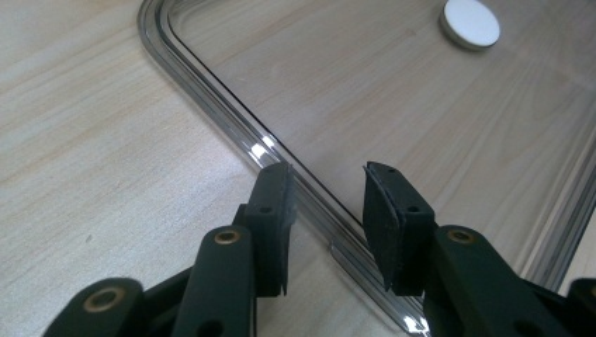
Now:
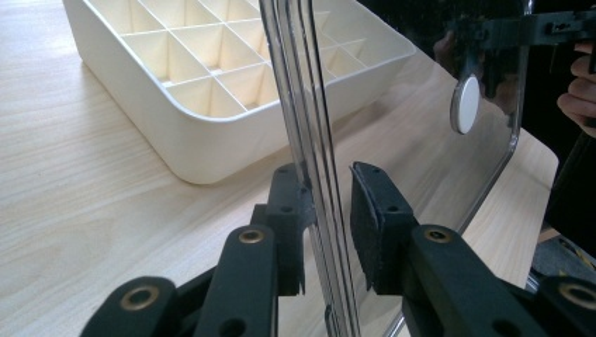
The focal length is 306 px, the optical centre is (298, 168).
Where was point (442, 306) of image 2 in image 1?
on the gripper
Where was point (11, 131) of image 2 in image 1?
out of view
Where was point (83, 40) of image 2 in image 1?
out of view
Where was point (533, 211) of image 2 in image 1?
out of view
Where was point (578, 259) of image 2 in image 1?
out of view
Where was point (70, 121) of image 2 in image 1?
out of view
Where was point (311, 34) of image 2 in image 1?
moved
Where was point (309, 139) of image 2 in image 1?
moved
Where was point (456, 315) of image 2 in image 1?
on the gripper
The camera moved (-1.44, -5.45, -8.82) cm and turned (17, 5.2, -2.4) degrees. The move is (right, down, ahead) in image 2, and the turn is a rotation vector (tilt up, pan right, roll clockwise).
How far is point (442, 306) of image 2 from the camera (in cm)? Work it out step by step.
In image 1: it moves with the camera, so can't triangulate
Estimated depth ≈ 5.6 cm
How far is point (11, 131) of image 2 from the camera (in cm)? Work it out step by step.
In image 1: out of view, so can't triangulate
Estimated depth ≈ 20.7 cm
